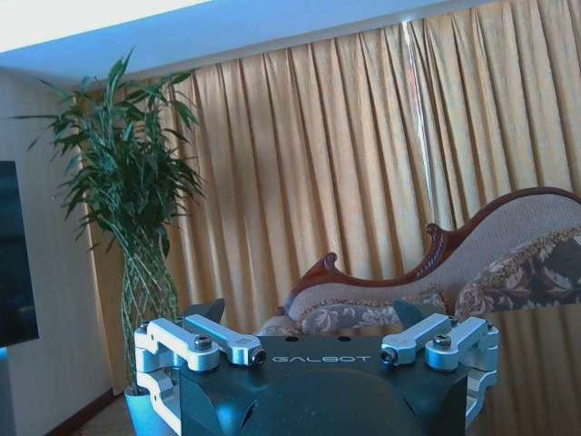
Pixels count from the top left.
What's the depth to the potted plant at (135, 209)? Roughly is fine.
The potted plant at (135, 209) sits about 187 centimetres away.
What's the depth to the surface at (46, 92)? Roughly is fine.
The surface at (46, 92) sits about 248 centimetres away.
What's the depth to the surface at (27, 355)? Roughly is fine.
The surface at (27, 355) sits about 206 centimetres away.
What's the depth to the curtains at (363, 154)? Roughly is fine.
The curtains at (363, 154) sits about 247 centimetres away.
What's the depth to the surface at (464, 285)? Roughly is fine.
The surface at (464, 285) sits about 174 centimetres away.
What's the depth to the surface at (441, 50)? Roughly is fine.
The surface at (441, 50) sits about 243 centimetres away.
